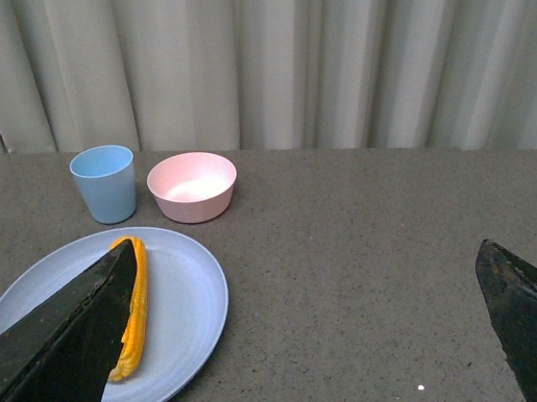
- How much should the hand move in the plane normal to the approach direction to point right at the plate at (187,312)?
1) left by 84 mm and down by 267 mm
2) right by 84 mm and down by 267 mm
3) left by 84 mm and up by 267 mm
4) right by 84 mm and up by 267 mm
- 1
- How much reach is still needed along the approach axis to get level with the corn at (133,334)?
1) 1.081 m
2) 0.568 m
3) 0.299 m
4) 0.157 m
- 4
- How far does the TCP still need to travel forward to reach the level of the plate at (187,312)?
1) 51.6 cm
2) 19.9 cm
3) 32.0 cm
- 2
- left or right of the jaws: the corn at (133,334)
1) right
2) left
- 2
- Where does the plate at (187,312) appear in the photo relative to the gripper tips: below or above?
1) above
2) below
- 2
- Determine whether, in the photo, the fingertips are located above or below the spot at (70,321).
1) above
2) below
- 1
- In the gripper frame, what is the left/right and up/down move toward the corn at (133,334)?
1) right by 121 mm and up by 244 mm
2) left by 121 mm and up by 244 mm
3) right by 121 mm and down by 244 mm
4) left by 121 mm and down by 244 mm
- 4
